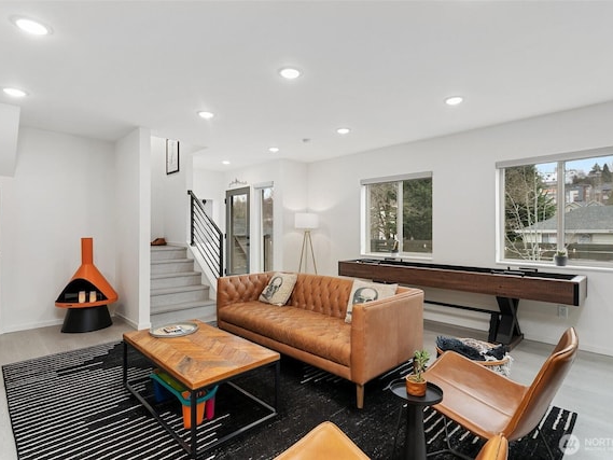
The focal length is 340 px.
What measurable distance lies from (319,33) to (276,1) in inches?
15.6

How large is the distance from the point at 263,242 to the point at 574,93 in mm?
5353

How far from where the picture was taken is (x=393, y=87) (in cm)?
309

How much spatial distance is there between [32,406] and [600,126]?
556cm

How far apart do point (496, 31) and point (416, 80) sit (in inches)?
31.1

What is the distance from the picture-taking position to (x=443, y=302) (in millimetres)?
4611

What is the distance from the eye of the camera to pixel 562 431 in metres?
2.17

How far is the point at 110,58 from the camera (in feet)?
8.52

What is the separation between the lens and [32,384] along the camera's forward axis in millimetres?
2894

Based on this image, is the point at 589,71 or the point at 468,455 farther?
the point at 589,71

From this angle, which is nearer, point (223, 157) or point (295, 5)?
point (295, 5)

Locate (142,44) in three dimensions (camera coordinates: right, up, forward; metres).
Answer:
(-1.12, 1.27, 2.40)

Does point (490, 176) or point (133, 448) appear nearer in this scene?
point (133, 448)

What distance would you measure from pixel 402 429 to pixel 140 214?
12.2 ft

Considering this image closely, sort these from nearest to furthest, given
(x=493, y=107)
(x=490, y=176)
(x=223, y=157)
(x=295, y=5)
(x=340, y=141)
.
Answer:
(x=295, y=5) → (x=493, y=107) → (x=490, y=176) → (x=340, y=141) → (x=223, y=157)

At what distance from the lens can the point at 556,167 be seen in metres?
3.85

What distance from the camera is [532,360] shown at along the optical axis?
131 inches

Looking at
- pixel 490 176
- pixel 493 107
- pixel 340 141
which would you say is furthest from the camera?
pixel 340 141

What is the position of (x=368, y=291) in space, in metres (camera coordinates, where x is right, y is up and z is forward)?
(0.58, -0.57, 3.16)

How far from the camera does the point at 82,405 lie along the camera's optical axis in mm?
2566

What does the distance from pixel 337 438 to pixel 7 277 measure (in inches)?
194

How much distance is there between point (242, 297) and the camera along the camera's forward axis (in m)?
4.15

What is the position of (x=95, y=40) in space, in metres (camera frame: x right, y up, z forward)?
(-1.41, 1.27, 2.34)
